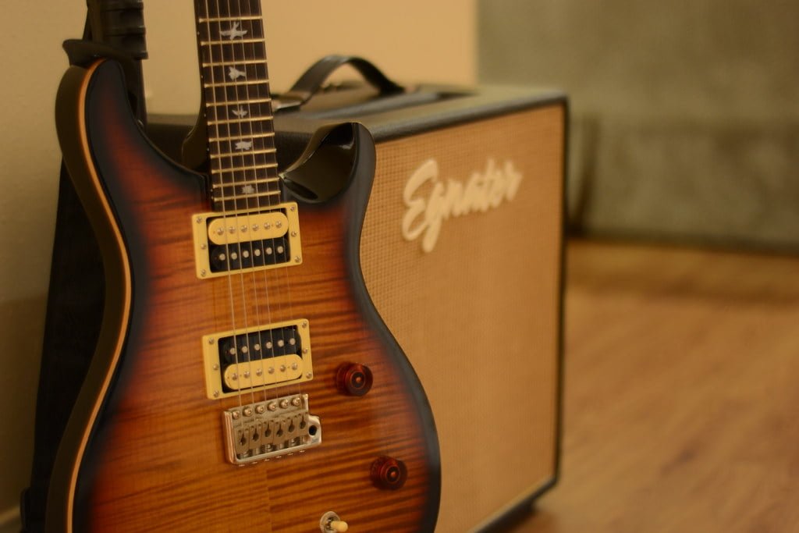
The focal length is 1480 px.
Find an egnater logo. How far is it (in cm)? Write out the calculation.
Position in the image: (453, 197)
Opposite edges: (402, 220), (520, 173)
Span in the image = √((520 - 402)² + (220 - 173)²) = 127 px
Actual span ≈ 13.1 cm
Depth = focal length · actual span / span in the image = 1480 · 13.1 / 127 = 152.7 cm
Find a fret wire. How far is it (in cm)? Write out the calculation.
Position in the image: (238, 102)
Opposite edges: (205, 104), (271, 100)
Span in the image = √((271 - 205)² + (104 - 100)²) = 66 px
Actual span ≈ 5.5 cm
Depth = focal length · actual span / span in the image = 1480 · 5.5 / 66 = 123.3 cm
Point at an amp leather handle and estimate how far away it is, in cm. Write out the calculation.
Position in the image: (328, 69)
Opposite edges: (280, 96), (402, 87)
Span in the image = √((402 - 280)² + (96 - 87)²) = 122 px
Actual span ≈ 12.6 cm
Depth = focal length · actual span / span in the image = 1480 · 12.6 / 122 = 152.9 cm
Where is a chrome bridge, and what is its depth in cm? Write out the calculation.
Position in the image: (270, 429)
Opposite edges: (225, 438), (319, 420)
Span in the image = √((319 - 225)² + (438 - 420)²) = 96 px
Actual span ≈ 8.1 cm
Depth = focal length · actual span / span in the image = 1480 · 8.1 / 96 = 124.9 cm
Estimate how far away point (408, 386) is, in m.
1.337
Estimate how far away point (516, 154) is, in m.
1.632
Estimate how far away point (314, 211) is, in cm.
126.9
